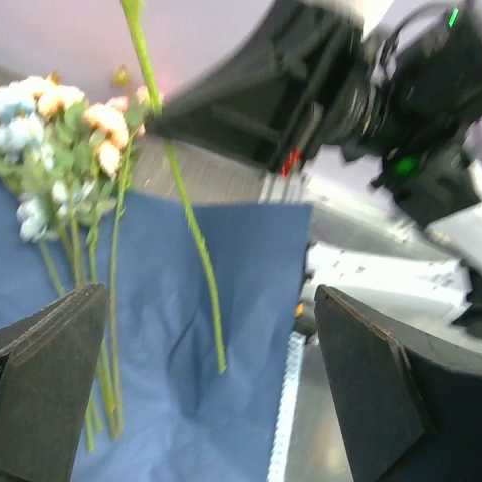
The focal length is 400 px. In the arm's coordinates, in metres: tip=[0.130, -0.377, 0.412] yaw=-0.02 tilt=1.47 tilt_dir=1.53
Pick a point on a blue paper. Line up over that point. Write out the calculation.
Blue paper: at (201, 424)
Going straight down, the gripper lands at: (121, 437)
Error right in the picture: about 0.093 m
Error up in the picture: about 0.017 m
Picture right, in the arm's axes = (cos(yaw), sin(yaw)) = (cos(-0.02), sin(-0.02)) = (1.000, -0.020)
Picture up, in the arm's axes = (-sin(yaw), cos(yaw)) = (0.020, 1.000)
Move = error right * picture right + error up * picture up = 0.093 * (1.000, -0.020) + 0.017 * (0.020, 1.000) = (0.093, 0.015) m
Goal = tip + move = (0.130, -0.377) + (0.093, 0.015) = (0.223, -0.362) m
Distance to move = sqrt(0.093^2 + 0.015^2) = 0.094 m
Lined up already (within 0.02 m)? 0.094 >= 0.02, so no
